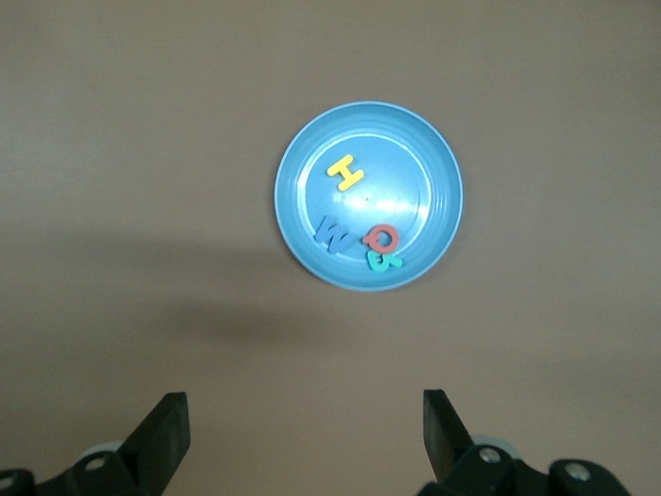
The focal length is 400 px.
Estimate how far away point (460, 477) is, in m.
0.094
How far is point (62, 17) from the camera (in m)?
0.419
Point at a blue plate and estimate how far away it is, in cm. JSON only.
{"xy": [368, 165], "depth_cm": 43.4}
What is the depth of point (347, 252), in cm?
43.7
